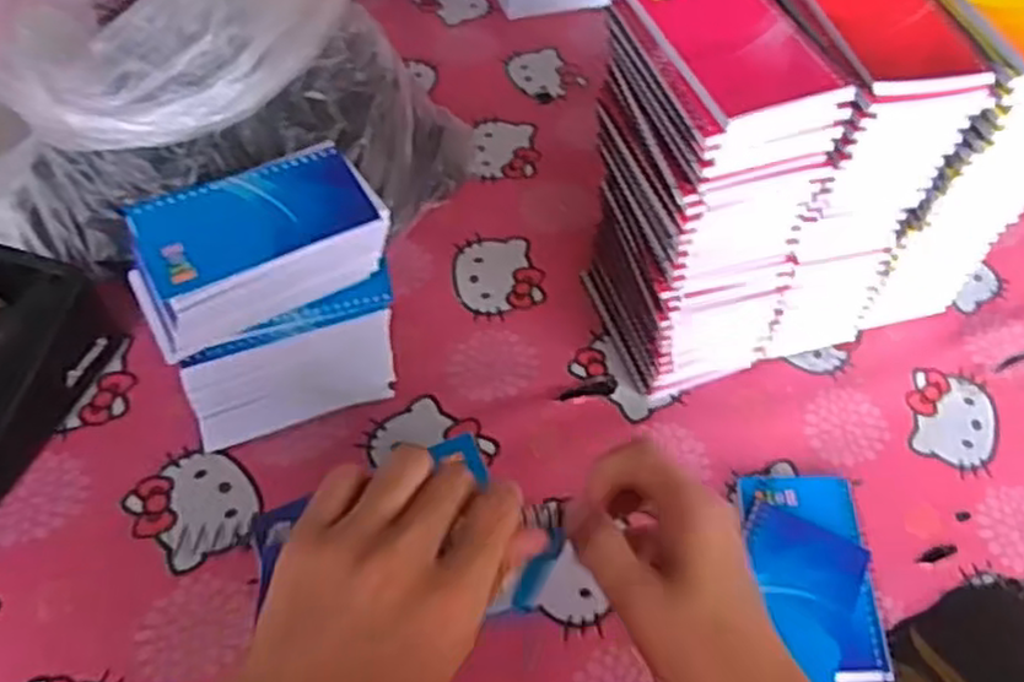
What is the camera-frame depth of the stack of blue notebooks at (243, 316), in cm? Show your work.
Edge pixels: (137, 302), (391, 220)
Real size parallel to the image plane: about 18.3 cm
Size in pixels = sqrt((391 - 137)^2 + (302 - 220)^2) = 267 px
Focal length: about 840 px
Depth = focal length * real size / size in pixels = 840 * 18.3 / 267 = 57.6 cm
